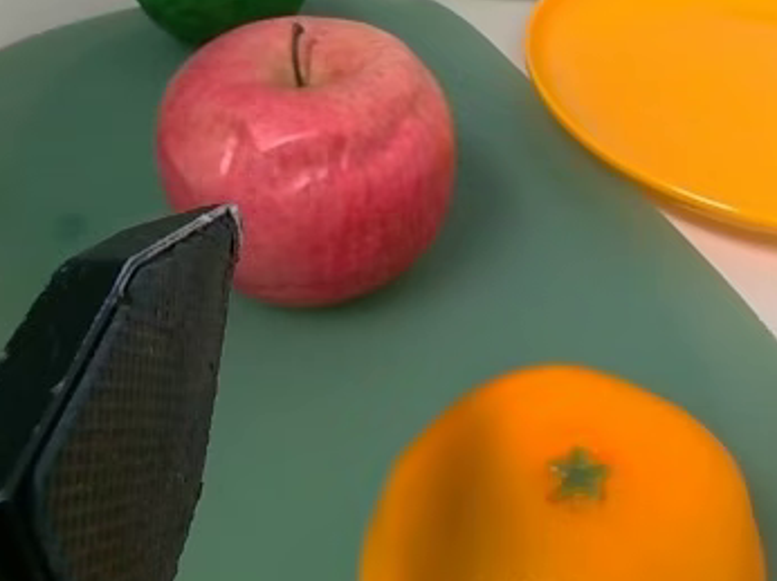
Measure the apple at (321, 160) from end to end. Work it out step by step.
True span ~ 7.6 cm
Opposite edges: (158, 160), (454, 160)
Apparent span = 454 - 158 = 296 px
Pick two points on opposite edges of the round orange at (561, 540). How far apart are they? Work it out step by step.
True span ~ 7.1 cm
Opposite edges: (364, 540), (760, 540)
Apparent span = 760 - 364 = 396 px
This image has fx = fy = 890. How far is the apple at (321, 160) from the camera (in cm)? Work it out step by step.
Distance from the camera = focal length * true span / apparent span = 890 * 7.6 / 296 = 22.9 cm
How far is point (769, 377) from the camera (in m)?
0.240
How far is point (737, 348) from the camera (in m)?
0.248
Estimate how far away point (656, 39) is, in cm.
37.9
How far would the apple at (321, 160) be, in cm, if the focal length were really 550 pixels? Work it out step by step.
Distance from the camera = focal length * true span / apparent span = 550 * 7.6 / 296 = 14.1 cm
